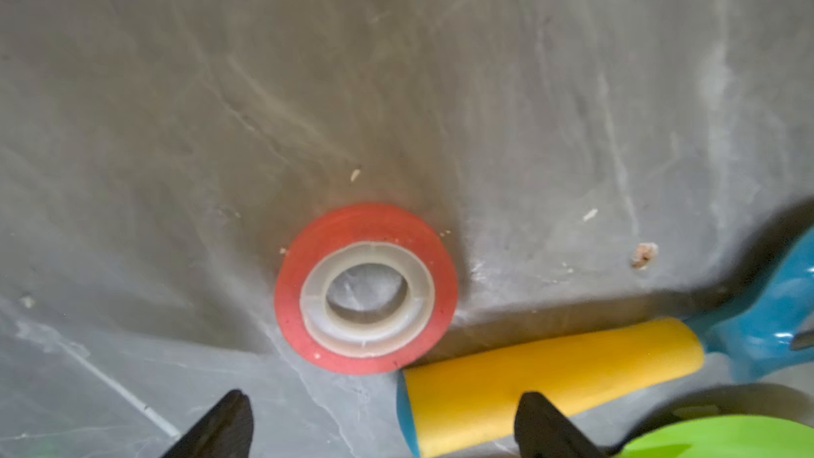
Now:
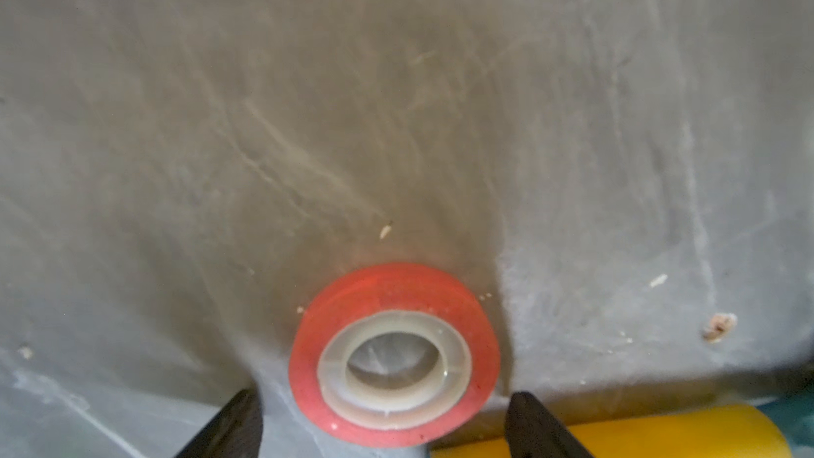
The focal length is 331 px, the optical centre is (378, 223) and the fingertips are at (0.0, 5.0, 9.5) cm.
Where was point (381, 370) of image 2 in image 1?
[358, 306]
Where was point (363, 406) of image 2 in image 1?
[342, 337]
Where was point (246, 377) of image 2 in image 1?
[236, 318]
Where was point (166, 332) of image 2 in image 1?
[160, 276]
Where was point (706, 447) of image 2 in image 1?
[638, 352]
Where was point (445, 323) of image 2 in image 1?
[410, 253]
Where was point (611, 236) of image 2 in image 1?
[548, 175]
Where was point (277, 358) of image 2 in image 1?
[263, 298]
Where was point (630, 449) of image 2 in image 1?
[576, 354]
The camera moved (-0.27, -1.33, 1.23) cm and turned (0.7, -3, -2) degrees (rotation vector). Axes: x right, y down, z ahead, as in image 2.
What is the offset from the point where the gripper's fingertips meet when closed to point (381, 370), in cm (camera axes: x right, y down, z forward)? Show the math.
Match in image 1: (358, 306)
Lens distortion: small
With the camera's turn undone = (358, 306) rotated by (-0.7, 3, 2) degrees = (372, 310)
Shift in y = 310 - 370 = -60 px
Pixels from centre = 310 - 223 = 87 px
Depth = (focal length * move down - pixels from centre * move ahead) / shift = (331 * (-1.33) - 87 * 1.23) / (-60) = (-440.23 - 107.01) / (-60) = -547.24 / (-60) = 9.1 cm
Right of the camera: about 0.1 cm
Down from the camera: about 3.8 cm
Offset = (right, down, depth) - fingertips = (0.1, 3.8, 9.1) - (0.0, 5.0, 9.5) = (0.1, -1.2, -0.4) cm
Between the fingers? maybe
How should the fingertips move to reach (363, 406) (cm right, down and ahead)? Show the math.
Match in image 1: (342, 337)
Lens distortion: small
With the camera's turn undone = (342, 337) rotated by (-0.7, 3, 2) degrees = (355, 340)
Shift in y = 340 - 406 = -66 px
Pixels from centre = 340 - 223 = 117 px
Depth = (focal length * move down - pixels from centre * move ahead) / shift = (331 * (-1.33) - 117 * 1.23) / (-66) = (-440.23 - 143.91) / (-66) = -584.14 / (-66) = 8.9 cm
Right of the camera: about -0.4 cm
Down from the camera: about 4.6 cm
Offset = (right, down, depth) - fingertips = (-0.4, 4.6, 8.9) - (0.0, 5.0, 9.5) = (-0.4, -0.4, -0.6) cm
Between the fingers? yes
